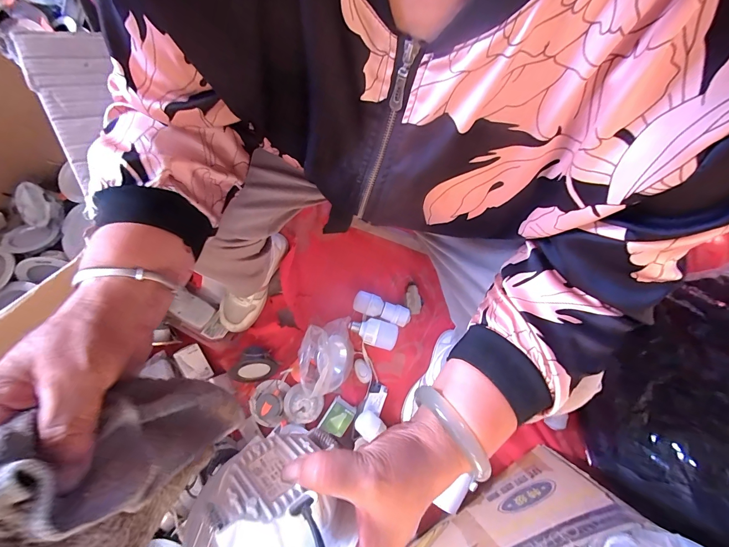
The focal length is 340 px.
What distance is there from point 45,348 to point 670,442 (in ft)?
2.778

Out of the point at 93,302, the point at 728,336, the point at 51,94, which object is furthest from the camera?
the point at 728,336

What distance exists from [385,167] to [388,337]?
1.729 feet

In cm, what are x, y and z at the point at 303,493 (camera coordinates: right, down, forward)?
(-3.5, 12.7, 19.8)

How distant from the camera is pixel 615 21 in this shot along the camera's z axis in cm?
15.2

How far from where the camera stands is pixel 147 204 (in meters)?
0.257

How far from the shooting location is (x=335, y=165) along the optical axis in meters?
0.272

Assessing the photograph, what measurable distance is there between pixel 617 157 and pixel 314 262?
68.0cm

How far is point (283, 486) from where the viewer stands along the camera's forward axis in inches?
8.10

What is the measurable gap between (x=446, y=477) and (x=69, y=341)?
0.785 feet

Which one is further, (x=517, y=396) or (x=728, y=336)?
(x=728, y=336)

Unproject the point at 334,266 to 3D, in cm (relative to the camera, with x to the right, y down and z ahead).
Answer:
(-7.3, -1.8, 82.5)

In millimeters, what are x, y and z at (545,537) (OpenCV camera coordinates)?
(264, 385, 500)

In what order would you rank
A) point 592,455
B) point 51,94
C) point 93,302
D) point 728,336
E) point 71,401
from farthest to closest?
point 592,455 → point 728,336 → point 51,94 → point 93,302 → point 71,401

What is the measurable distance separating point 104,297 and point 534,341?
0.293 m

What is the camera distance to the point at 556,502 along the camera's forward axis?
563mm

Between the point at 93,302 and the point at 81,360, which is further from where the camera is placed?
the point at 93,302

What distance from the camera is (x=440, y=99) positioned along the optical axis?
0.203 meters

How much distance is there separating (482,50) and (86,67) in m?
0.621

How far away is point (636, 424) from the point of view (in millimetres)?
647

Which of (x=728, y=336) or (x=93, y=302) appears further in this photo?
(x=728, y=336)

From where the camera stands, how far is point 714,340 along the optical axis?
0.568 m

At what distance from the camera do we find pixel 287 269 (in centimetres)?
79.6
